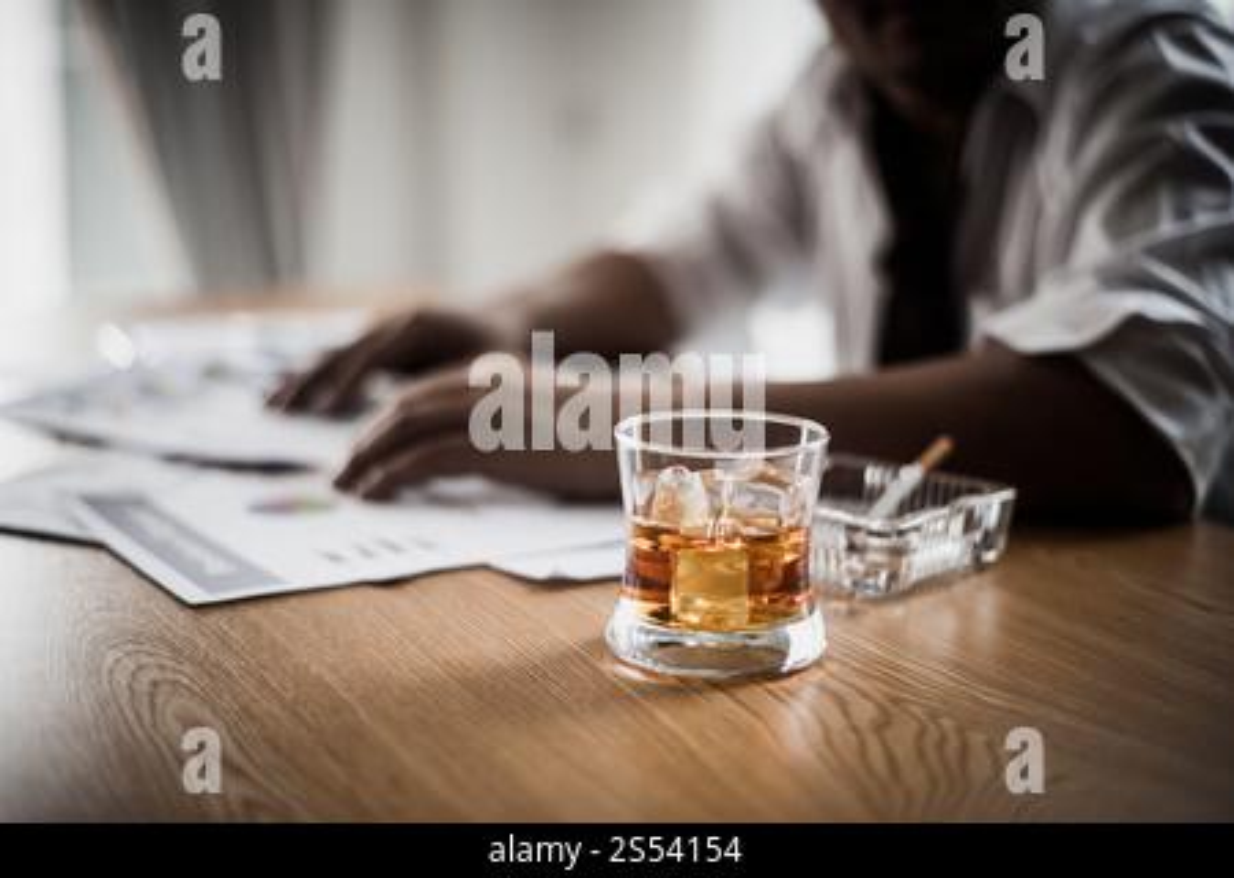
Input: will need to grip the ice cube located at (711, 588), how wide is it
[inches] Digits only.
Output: 1.1
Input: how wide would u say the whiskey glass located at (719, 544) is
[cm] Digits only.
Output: 7.1
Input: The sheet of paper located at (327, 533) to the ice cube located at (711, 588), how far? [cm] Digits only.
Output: 23.3
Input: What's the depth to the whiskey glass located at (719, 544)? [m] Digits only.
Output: 0.828
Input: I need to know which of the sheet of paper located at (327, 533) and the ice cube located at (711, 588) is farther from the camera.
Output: sheet of paper
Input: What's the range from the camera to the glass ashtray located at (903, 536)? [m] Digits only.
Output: 0.910
